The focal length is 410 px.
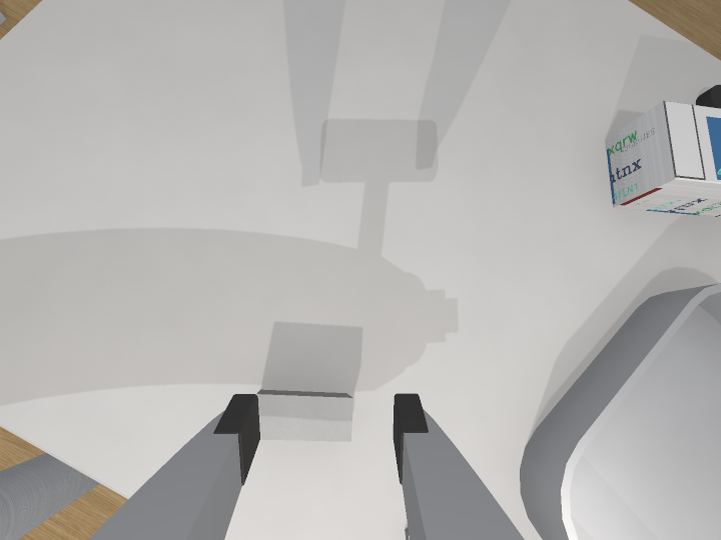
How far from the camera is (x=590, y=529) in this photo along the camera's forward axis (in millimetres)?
248

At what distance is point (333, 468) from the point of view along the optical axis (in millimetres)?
234

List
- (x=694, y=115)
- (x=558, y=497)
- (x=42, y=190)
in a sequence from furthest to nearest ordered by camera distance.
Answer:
(x=694, y=115)
(x=42, y=190)
(x=558, y=497)

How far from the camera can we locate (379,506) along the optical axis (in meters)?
0.234

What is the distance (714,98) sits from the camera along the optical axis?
0.325 metres

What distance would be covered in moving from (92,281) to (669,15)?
2.303m

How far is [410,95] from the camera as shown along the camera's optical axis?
0.294 metres

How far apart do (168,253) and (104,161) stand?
0.231 ft

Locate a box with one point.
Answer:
(668, 161)

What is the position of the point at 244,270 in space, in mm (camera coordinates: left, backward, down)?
(71, -249, 0)

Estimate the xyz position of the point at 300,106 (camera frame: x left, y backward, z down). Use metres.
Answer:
(0.041, -0.278, -0.112)

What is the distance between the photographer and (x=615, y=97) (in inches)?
12.79

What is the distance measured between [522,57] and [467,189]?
0.126m

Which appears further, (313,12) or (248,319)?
(313,12)

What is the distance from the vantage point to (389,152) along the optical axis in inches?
11.09

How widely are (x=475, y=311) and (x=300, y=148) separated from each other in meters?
0.159

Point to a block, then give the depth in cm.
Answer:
(304, 415), 21.1 cm

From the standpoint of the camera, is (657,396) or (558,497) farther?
(657,396)

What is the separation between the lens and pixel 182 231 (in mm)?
248

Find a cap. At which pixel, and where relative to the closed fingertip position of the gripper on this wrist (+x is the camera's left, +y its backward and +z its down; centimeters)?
(710, 97), offset (-29.3, -17.6, -19.3)
